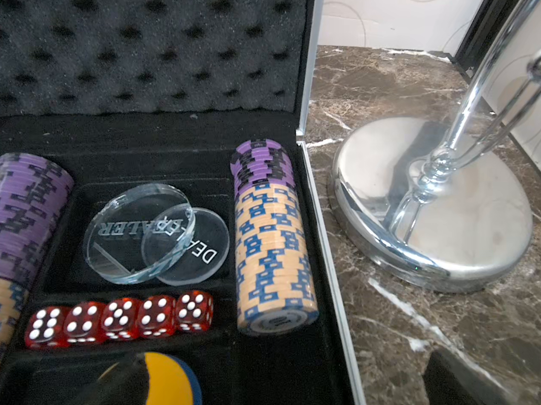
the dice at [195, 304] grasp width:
0.019 meters
